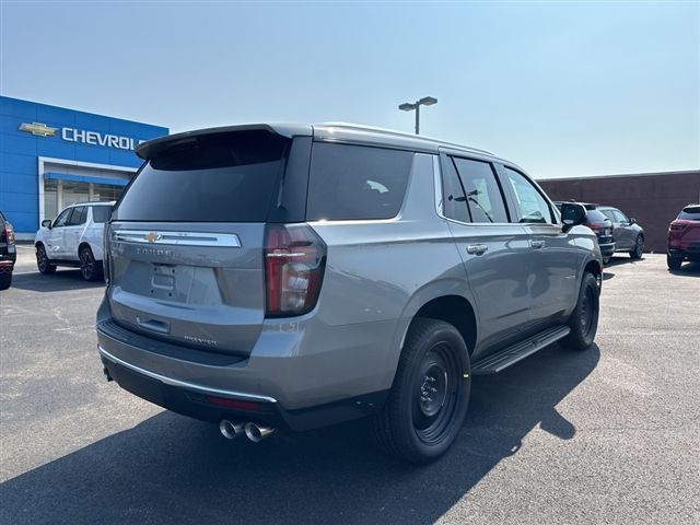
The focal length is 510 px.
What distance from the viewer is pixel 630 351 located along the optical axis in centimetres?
572

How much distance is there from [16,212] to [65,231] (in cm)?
1718

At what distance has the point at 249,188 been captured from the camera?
2.61 meters

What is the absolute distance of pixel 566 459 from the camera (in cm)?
319

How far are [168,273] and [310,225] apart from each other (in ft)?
2.92

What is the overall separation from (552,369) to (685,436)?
1.61 metres

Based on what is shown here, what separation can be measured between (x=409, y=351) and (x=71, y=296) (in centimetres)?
859

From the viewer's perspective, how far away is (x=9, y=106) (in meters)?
25.6

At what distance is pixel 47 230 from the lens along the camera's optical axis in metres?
12.8

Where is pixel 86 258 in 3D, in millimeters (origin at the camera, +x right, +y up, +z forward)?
(-5978, 87, 11680)

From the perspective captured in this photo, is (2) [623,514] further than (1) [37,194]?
No

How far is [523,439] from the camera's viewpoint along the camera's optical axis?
3490mm

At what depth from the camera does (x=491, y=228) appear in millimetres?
3811

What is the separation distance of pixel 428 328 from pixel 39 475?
2447 millimetres

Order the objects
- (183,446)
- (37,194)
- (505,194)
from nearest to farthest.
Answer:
(183,446)
(505,194)
(37,194)

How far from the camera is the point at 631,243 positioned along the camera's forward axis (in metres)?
16.6

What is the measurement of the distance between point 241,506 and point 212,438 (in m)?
0.92

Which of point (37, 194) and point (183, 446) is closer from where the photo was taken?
point (183, 446)

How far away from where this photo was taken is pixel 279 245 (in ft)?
7.86

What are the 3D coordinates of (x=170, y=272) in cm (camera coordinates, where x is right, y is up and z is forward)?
(-97, -6, 278)

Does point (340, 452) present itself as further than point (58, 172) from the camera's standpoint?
No

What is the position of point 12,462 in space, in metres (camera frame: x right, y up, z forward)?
(-2.10, -1.24, 3.20)

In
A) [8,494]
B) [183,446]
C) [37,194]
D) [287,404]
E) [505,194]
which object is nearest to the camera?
[287,404]
